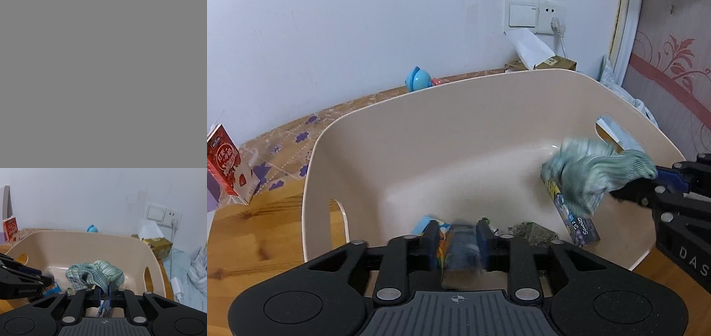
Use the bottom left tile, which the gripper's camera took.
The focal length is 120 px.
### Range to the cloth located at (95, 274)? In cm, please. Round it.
13 centimetres

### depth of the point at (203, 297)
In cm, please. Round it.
33 centimetres

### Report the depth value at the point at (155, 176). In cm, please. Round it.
39 centimetres

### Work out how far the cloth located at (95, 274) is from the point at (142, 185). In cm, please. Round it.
46 centimetres

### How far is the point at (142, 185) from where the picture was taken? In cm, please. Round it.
43 centimetres

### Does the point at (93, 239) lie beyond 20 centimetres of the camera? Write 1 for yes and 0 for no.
1

